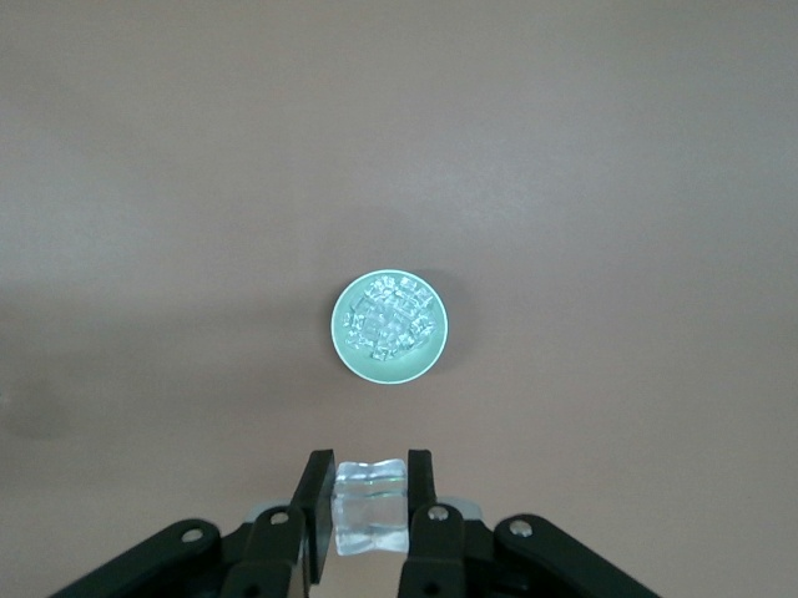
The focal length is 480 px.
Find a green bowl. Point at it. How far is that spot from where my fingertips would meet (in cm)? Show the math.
Where the fingertips would meet: at (369, 476), depth ≈ 16.4 cm
Green bowl: at (405, 368), depth ≈ 58.0 cm
Ahead = object depth - fingertip depth = 58.0 - 16.4 = 41.6 cm
Right of the fingertips ≈ 1.6 cm
Down from the fingertips ≈ 2.1 cm
Total distance = sqrt(ahead^2 + right^2 + down^2) = sqrt(41.6^2 + 1.6^2 + 2.1^2) = 41.7 cm
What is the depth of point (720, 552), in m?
0.647
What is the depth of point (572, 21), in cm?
55.9
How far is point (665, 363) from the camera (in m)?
0.612
